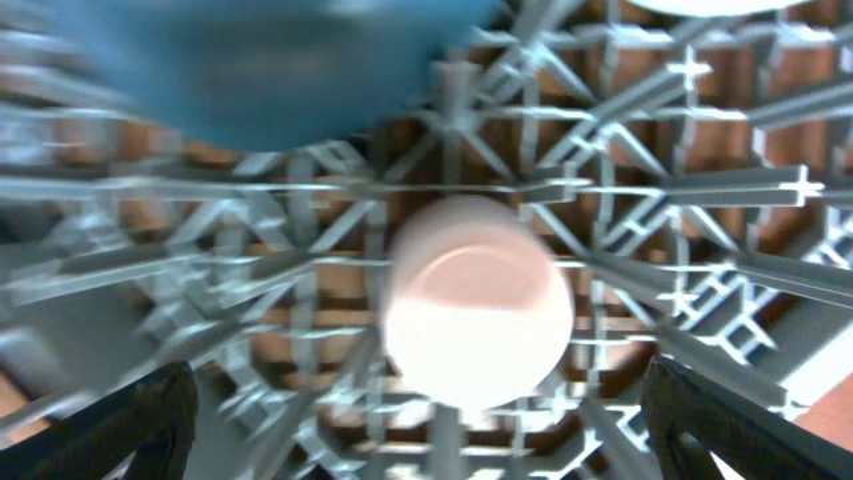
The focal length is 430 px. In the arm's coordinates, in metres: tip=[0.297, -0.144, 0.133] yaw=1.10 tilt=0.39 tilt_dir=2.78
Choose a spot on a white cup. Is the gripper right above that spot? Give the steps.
White cup: pixel (479, 302)
Where the gripper would land: (428, 341)
Offset right in the image ~ 0.016 m
Offset up in the image ~ 0.013 m
Image right, in the arm's axes = (cos(yaw), sin(yaw)) = (cos(1.10), sin(1.10)) = (0.454, 0.891)
Image up, in the arm's axes = (-sin(yaw), cos(yaw)) = (-0.891, 0.454)
Move = offset right * image right + offset up * image up = 0.016 * (0.454, 0.891) + 0.013 * (-0.891, 0.454) = (-0.004, 0.020) m
New position = tip + move = (0.297, -0.144) + (-0.004, 0.020) = (0.293, -0.124) m
Distance to move = sqrt((-0.004)**2 + 0.020**2) = 0.02040 m
Lined up (within 0.02 m)? 0.02040 >= 0.02, so no
